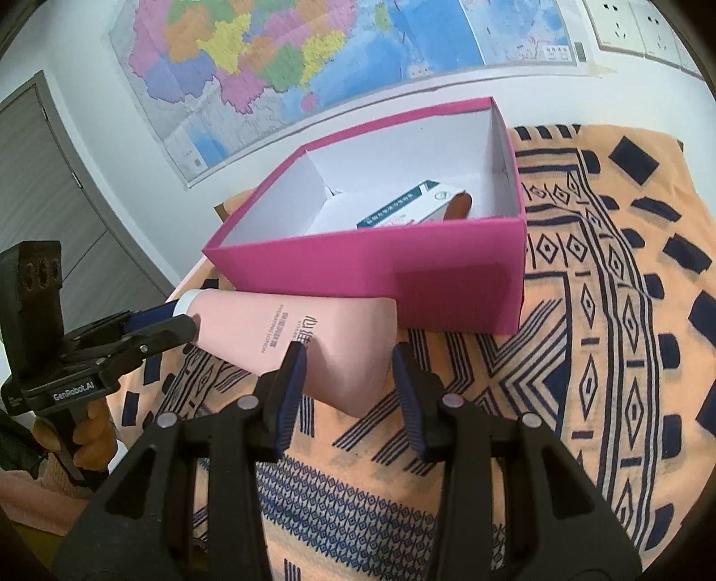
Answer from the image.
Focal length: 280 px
Taking depth into account, the spot at (x=555, y=182) and the box seen at (x=366, y=264) are 28.3 centimetres apart.
The spot at (x=291, y=275) lies at roughly 22.4 centimetres from the camera.
Along the viewing axis, the spot at (x=362, y=281) lies beyond the spot at (x=376, y=506) by 6.5 centimetres.
The box seen at (x=366, y=264) appears at a camera distance of 17.6 centimetres.
In this image, the depth of the spot at (x=555, y=182) is roughly 25.5 centimetres.
